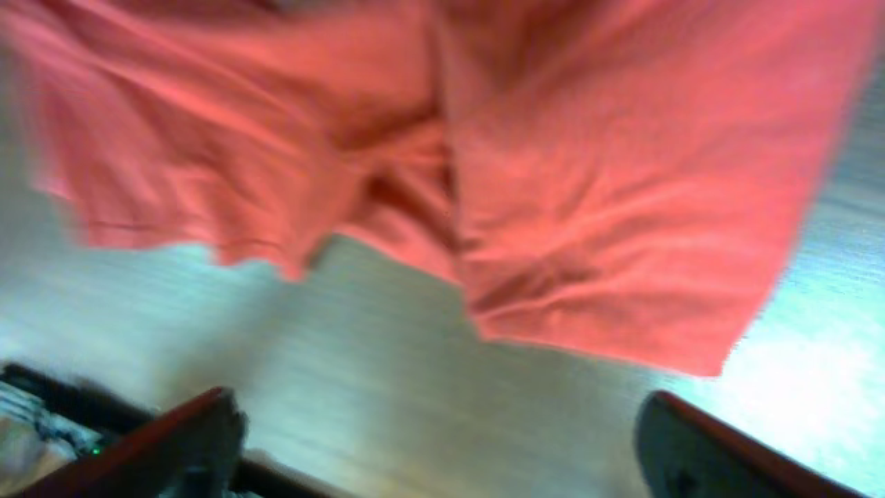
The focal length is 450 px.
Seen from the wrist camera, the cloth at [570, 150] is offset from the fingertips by four centimetres right.
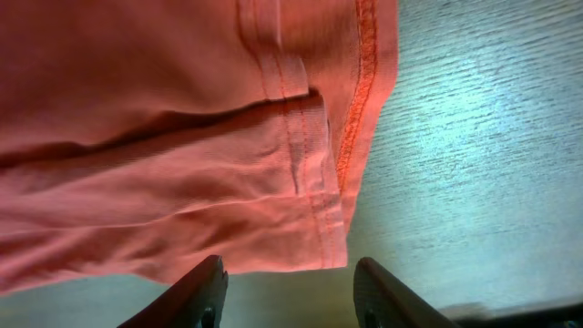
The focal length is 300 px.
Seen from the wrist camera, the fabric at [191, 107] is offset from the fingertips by four centimetres left.
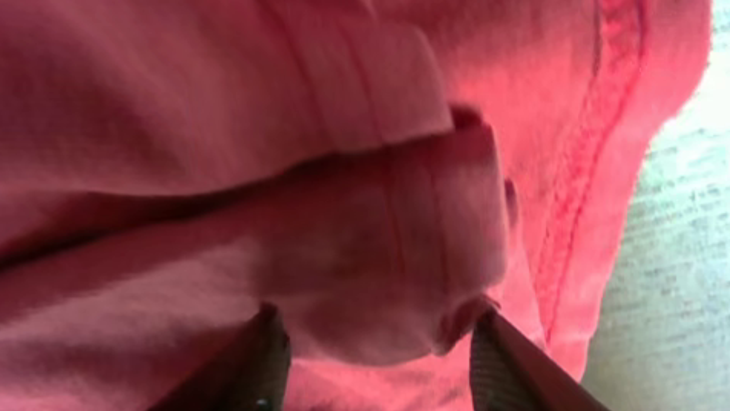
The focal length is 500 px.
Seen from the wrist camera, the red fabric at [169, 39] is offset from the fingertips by three centimetres left.
